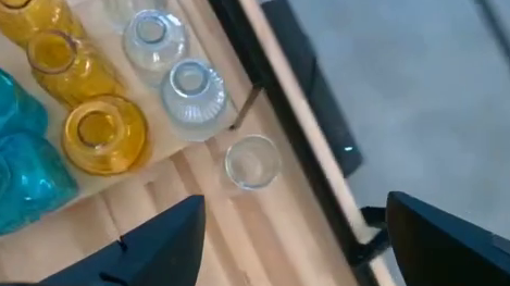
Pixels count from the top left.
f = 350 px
Q: How far would my fingertips travel in a straight line to get to the teal-blue vase seen at x=3, y=182?
[A] 0.346 m
[B] 0.513 m
[C] 0.233 m
[D] 0.157 m
A: C
Q: How far in front of the end effector tip, along its axis, is the amber-yellow vase seen at x=108, y=149?
[A] 0.165 m
[B] 0.070 m
[C] 0.108 m
[D] 0.046 m
A: A
Q: how much do we shift the wrist sideways to center the fingers on the amber-yellow vase seen at x=108, y=149
[A] 0.134 m left
[B] 0.134 m right
A: A
